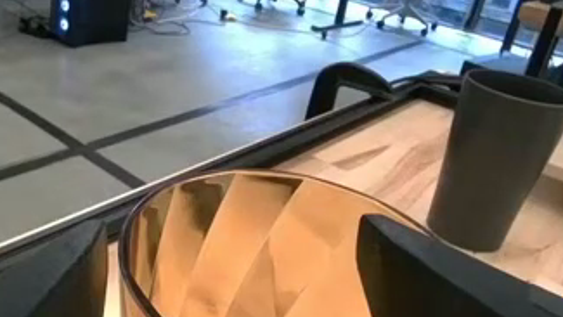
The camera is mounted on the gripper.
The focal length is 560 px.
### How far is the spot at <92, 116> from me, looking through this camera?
2542 millimetres.

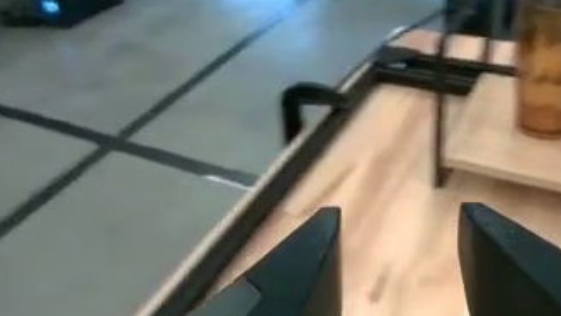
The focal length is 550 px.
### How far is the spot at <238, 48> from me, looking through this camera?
2963 millimetres.

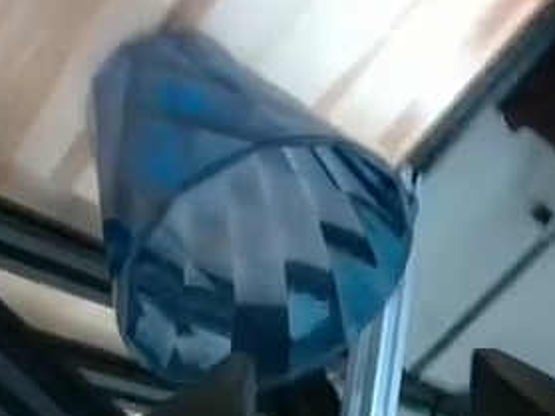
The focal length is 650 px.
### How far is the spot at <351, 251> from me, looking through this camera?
209 millimetres.

